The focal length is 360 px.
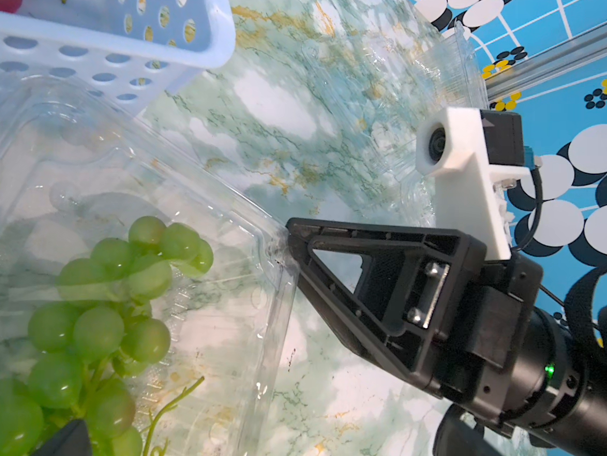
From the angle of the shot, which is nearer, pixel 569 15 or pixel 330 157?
pixel 330 157

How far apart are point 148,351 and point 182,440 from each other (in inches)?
2.50

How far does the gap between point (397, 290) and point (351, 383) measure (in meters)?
0.15

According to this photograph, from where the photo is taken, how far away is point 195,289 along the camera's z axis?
0.21 metres

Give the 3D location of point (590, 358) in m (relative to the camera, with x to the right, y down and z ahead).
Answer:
(0.135, 0.059, 0.189)

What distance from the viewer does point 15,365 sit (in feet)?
0.45

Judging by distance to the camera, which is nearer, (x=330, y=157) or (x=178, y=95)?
(x=178, y=95)

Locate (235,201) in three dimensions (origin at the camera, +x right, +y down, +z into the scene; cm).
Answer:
(-4.6, -1.7, 24.1)

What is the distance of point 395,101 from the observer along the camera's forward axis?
0.45 m

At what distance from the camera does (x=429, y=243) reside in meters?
0.17

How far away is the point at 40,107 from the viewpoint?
16.0 centimetres

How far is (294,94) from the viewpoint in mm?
309

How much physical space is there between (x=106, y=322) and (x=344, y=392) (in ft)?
0.67

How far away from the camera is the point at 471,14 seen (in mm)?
623

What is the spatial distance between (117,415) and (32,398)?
32 millimetres

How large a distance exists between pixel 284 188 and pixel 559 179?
0.66m

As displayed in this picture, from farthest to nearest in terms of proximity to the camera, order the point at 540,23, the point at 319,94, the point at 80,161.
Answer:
1. the point at 540,23
2. the point at 319,94
3. the point at 80,161

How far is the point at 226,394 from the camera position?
0.21 m

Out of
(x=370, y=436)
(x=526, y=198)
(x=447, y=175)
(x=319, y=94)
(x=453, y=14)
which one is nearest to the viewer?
(x=447, y=175)

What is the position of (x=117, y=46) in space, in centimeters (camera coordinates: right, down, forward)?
(-6.0, -5.4, 10.9)

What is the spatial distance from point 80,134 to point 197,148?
0.07 metres

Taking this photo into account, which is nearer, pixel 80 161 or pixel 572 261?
pixel 80 161

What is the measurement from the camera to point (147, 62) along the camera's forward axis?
0.13 metres
